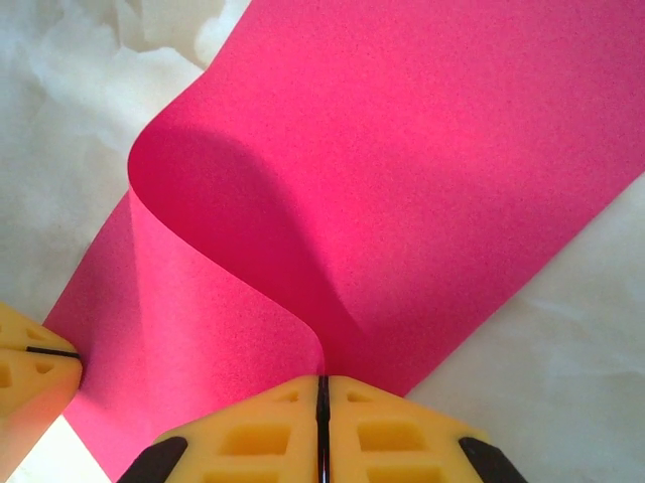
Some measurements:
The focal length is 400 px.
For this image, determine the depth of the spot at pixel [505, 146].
83 millimetres from the camera.
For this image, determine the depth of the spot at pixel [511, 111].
82 millimetres from the camera.
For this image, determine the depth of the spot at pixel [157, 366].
113 millimetres from the camera.
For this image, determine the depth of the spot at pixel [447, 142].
87 millimetres from the camera.
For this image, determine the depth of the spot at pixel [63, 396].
119 millimetres from the camera.
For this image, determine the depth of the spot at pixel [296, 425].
68 millimetres from the camera.
